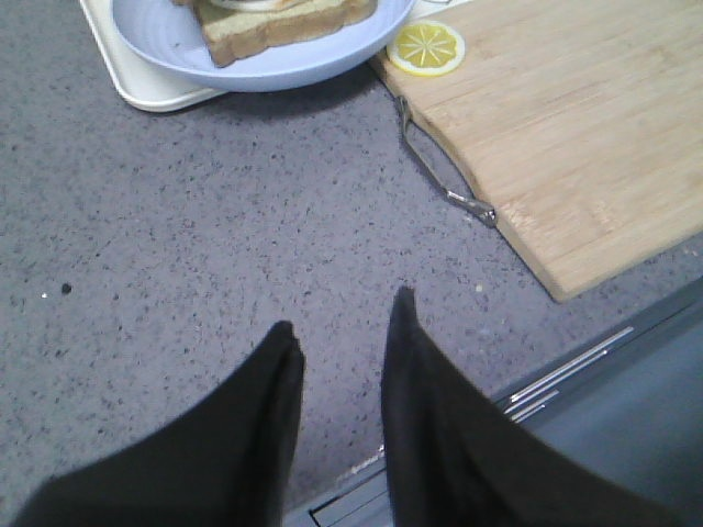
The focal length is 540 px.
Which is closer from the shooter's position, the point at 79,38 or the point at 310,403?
the point at 310,403

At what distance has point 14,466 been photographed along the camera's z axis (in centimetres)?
26.1

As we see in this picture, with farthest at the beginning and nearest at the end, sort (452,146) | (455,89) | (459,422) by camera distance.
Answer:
(455,89) > (452,146) > (459,422)

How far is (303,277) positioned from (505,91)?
19.1 centimetres

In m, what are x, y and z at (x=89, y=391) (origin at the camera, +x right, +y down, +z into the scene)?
(-0.135, 0.078, 0.280)

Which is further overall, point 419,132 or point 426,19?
point 426,19

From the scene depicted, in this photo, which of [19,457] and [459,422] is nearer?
[459,422]

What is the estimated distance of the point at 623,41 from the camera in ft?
1.31

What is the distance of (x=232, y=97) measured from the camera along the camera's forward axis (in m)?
0.39

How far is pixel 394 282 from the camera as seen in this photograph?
1.026ft

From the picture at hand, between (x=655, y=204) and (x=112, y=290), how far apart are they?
1.056ft

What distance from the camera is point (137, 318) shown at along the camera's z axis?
30.1 centimetres

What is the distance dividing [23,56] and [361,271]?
12.46 inches

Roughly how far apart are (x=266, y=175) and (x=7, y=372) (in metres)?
0.18

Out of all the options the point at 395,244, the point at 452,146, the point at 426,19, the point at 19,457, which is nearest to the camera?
the point at 19,457

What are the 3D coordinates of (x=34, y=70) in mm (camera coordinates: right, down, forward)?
(-237, -126, 406)

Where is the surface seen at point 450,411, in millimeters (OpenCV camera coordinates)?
(15, 27, 84)

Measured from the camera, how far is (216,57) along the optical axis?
0.37 meters

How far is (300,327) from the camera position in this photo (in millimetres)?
298

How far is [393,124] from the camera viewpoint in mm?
378

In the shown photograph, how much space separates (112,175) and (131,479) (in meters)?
0.33

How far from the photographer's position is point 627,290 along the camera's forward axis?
1.023 ft

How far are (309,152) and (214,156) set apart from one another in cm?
6.3
